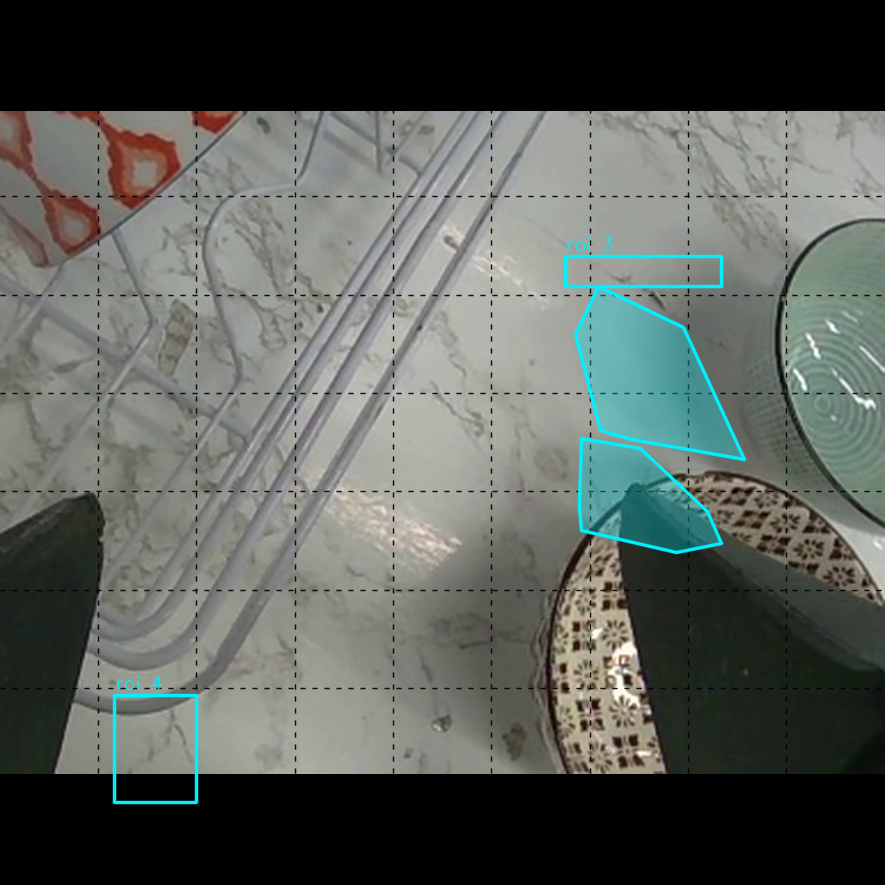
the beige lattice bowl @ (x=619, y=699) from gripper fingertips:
17.8 centimeters.
